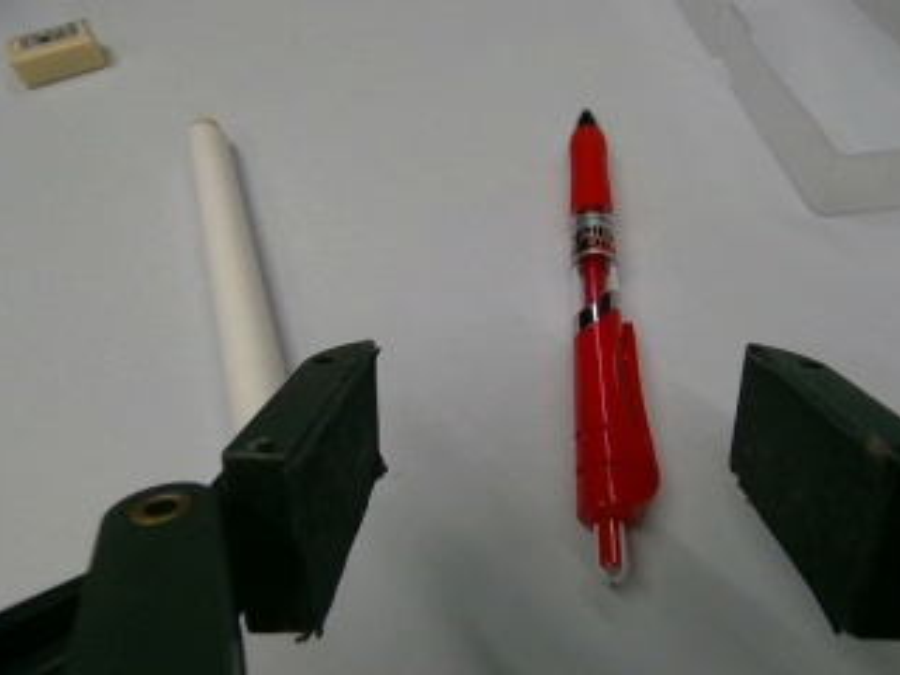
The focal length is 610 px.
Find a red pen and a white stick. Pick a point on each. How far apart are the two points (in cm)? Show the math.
Red pen: pixel (600, 338), depth: about 13.5 cm
White stick: pixel (237, 265), depth: about 16.2 cm
Difference across the image: about 9.4 cm
Depth difference = 16.2 - 13.5 = 2.7 cm
Total distance = sqrt(difference across the image^2 + depth difference^2) = sqrt(9.4^2 + 2.7^2) = 9.8 cm
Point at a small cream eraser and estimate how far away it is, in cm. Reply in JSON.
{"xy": [57, 52], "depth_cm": 24.8}
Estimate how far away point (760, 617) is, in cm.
10.5
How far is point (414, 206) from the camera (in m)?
0.183
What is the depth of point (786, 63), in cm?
22.0
